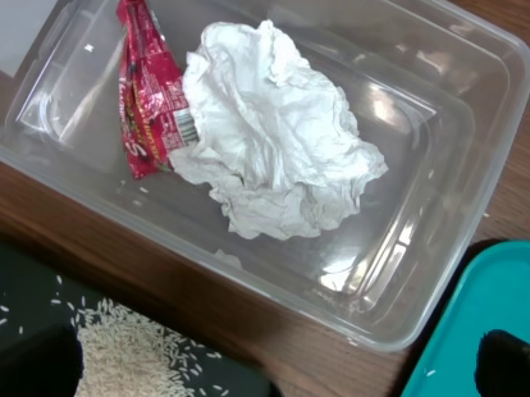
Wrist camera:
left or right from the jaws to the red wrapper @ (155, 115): left
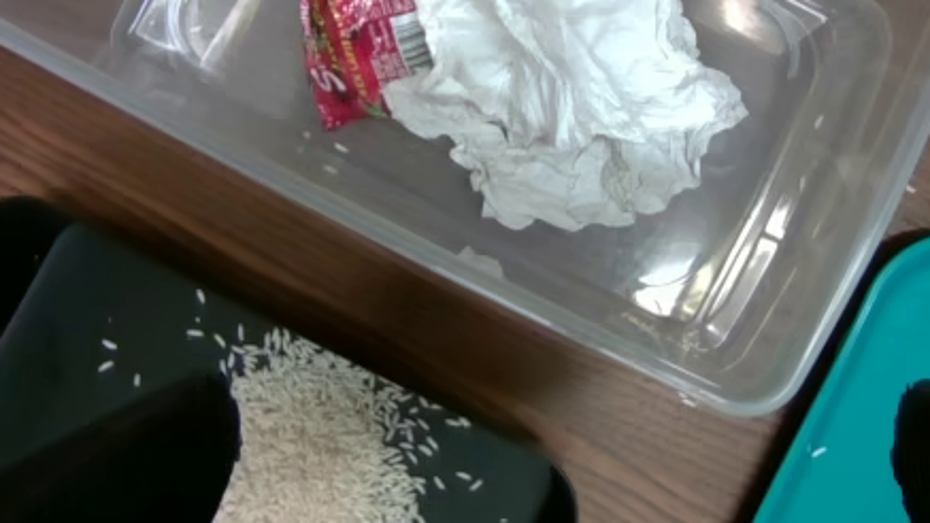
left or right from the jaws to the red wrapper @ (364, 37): left
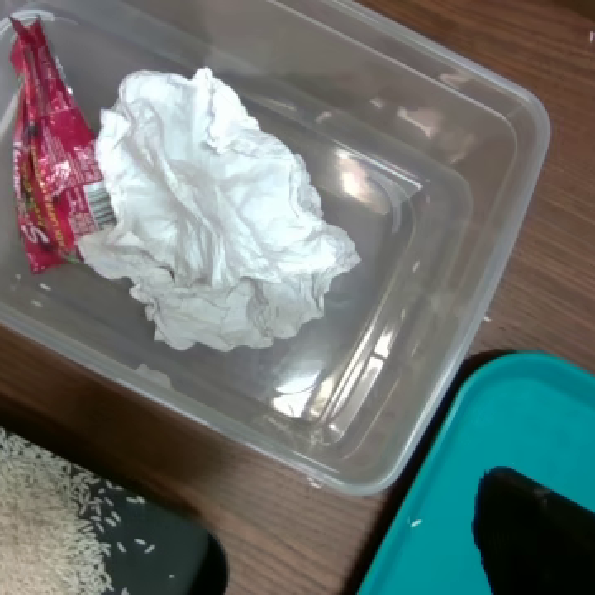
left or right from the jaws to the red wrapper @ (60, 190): left
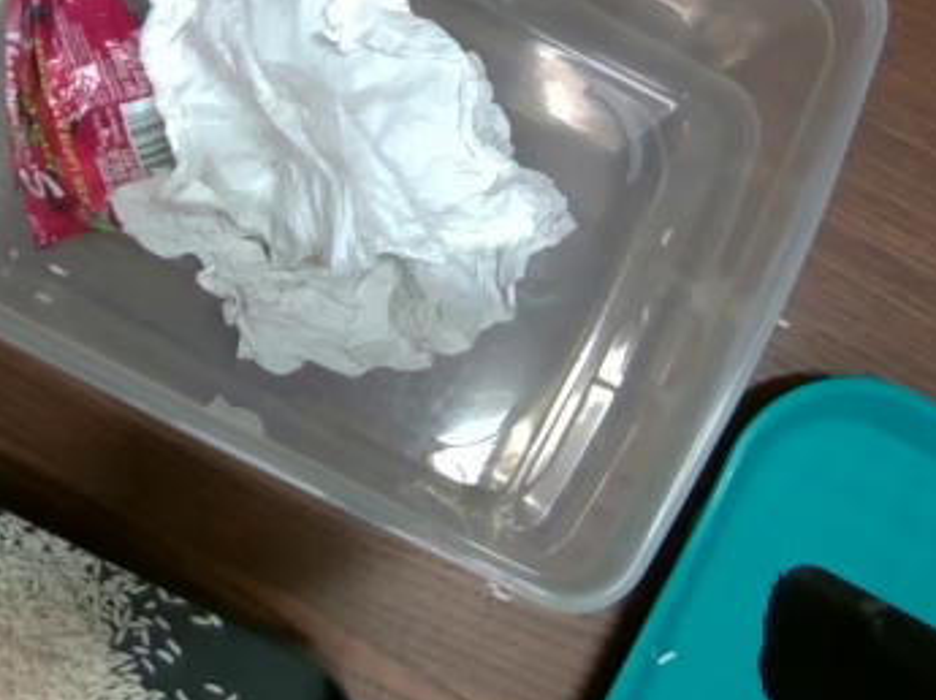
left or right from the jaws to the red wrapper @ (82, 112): left
